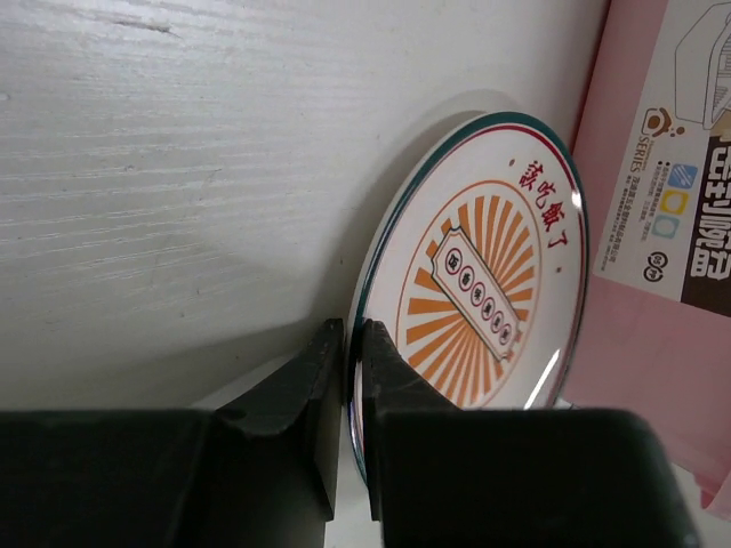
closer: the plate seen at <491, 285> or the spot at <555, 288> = the plate seen at <491, 285>
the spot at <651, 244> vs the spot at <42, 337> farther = the spot at <651, 244>
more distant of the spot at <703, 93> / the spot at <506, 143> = the spot at <703, 93>
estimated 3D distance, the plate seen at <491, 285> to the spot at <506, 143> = 7 cm
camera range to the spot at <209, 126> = 9 cm
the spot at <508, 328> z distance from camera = 23 cm
